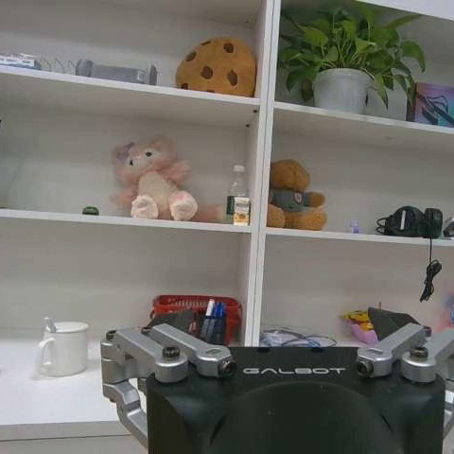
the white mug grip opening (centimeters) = 9.5
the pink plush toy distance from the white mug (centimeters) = 49.7
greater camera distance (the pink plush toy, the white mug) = pink plush toy
